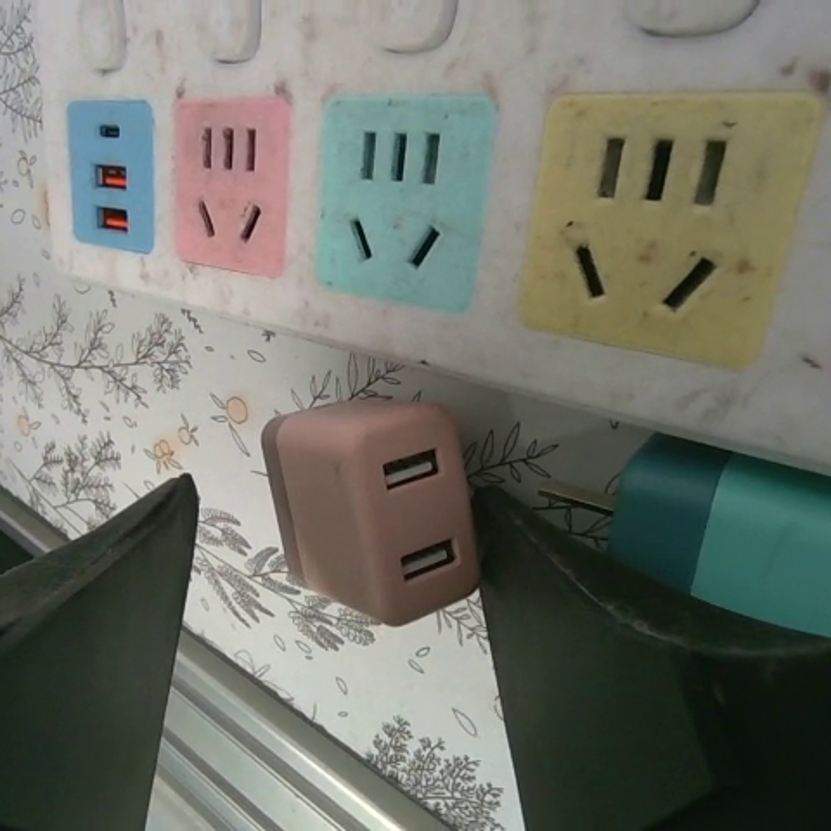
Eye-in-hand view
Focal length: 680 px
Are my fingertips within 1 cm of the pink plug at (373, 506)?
no
